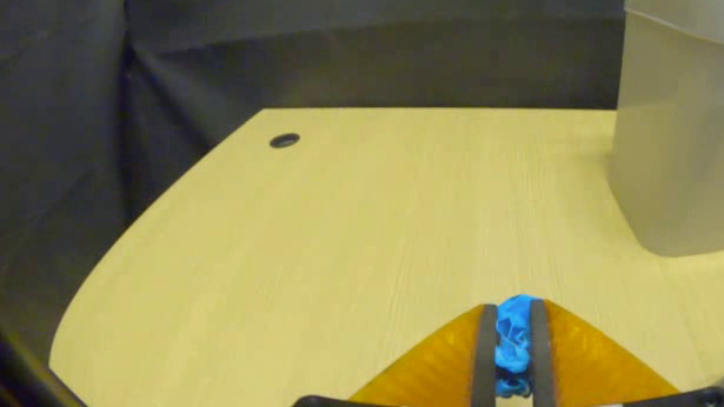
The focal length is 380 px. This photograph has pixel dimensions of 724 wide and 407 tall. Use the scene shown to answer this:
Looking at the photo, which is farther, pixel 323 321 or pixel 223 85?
pixel 223 85

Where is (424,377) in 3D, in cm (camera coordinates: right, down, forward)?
(1.3, 5.8, 10.0)

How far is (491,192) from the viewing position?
44.9 centimetres

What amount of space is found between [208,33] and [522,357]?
981 millimetres

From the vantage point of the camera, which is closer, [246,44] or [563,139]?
[563,139]

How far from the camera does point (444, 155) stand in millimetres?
556

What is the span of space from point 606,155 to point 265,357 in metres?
0.545

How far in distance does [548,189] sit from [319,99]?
0.592m

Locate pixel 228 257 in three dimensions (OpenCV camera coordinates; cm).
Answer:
(-16.0, 7.3, 42.1)

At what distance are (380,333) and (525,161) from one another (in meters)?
0.359

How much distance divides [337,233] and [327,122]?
399 millimetres

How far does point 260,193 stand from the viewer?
0.532 meters

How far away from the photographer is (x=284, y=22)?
747 millimetres

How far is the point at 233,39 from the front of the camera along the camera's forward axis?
805mm

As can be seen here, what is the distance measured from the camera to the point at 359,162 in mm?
568

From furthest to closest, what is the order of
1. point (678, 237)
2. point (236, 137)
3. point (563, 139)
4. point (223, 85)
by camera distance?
point (223, 85) > point (236, 137) > point (563, 139) > point (678, 237)

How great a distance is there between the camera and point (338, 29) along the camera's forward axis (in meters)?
0.725

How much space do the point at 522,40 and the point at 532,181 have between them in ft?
1.258

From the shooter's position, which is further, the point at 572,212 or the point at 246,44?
the point at 246,44

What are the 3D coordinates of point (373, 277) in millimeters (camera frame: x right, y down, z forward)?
(8, 80, 360)

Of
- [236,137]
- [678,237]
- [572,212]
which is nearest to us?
[678,237]

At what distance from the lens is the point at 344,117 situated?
77.5cm

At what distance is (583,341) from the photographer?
101mm
